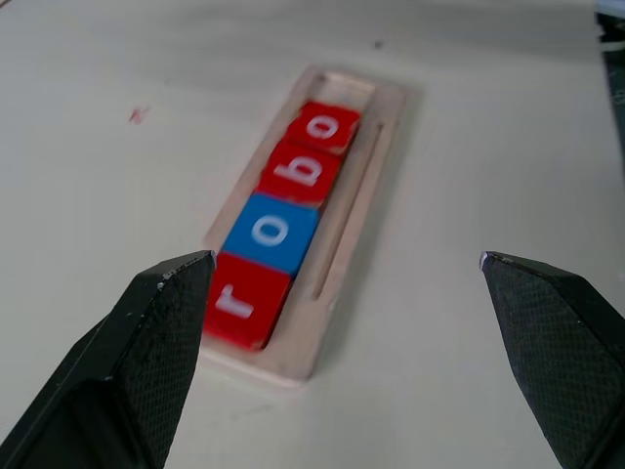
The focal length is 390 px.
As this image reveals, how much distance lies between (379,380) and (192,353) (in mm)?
80

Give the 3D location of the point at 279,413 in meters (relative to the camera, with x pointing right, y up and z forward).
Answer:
(-0.011, -0.061, 0.133)

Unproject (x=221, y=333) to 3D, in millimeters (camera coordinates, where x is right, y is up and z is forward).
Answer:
(-32, -34, 134)

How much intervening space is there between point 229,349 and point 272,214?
0.184 feet

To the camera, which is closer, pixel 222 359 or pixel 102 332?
pixel 102 332

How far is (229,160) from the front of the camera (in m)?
0.187

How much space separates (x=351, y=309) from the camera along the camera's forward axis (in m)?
0.153

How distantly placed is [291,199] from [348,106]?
7.6 cm

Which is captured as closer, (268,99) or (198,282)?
(198,282)

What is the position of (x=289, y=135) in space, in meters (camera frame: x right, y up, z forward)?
(-0.011, 0.048, 0.184)

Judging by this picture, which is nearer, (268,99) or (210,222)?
(210,222)

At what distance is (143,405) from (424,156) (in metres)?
0.171

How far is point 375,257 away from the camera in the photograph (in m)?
0.166

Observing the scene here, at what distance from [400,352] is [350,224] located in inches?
2.22

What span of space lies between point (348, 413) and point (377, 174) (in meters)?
0.105

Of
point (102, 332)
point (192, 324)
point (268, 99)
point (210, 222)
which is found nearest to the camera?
point (102, 332)

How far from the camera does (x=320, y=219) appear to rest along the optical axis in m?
0.168

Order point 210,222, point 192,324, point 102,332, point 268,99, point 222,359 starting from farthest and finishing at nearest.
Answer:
point 268,99
point 210,222
point 222,359
point 192,324
point 102,332

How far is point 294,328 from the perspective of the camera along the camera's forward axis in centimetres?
14.2

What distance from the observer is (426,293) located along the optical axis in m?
0.159

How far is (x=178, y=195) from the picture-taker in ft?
0.569

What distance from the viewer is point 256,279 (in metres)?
0.144

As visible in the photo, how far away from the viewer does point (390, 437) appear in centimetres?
13.2
